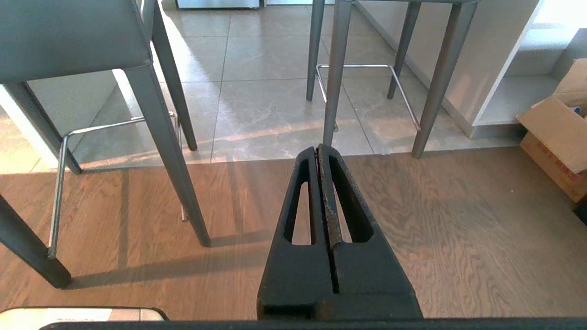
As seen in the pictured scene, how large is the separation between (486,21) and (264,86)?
35.56 inches

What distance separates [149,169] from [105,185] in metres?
0.137

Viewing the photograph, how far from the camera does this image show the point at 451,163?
1066mm

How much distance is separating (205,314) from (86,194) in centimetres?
56.3

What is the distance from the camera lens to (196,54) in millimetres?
1637

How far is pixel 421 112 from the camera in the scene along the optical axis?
129.8cm

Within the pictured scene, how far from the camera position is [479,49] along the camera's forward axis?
3.300ft

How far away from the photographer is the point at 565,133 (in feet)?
2.989

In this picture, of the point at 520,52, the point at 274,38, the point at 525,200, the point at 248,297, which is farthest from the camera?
the point at 274,38

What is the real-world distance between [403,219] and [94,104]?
4.150 feet

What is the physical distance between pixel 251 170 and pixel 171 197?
0.886ft

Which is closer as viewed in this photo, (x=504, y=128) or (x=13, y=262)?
(x=13, y=262)

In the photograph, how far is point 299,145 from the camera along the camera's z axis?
3.678 ft

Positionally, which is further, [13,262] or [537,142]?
[537,142]

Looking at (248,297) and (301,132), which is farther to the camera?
(301,132)

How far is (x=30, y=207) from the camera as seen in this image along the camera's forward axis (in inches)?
34.32

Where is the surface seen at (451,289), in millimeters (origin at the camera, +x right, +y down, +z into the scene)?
(388, 307, 740)

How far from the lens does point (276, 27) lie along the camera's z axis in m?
1.962

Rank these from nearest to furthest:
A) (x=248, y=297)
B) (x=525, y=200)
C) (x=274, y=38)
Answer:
(x=248, y=297), (x=525, y=200), (x=274, y=38)

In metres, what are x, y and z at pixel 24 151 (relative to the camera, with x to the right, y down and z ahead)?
(-0.977, -0.058, 1.044)

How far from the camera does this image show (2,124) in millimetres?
1148

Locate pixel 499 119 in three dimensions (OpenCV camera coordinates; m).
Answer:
(0.735, -0.175, 1.070)

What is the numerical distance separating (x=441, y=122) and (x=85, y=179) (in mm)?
1355
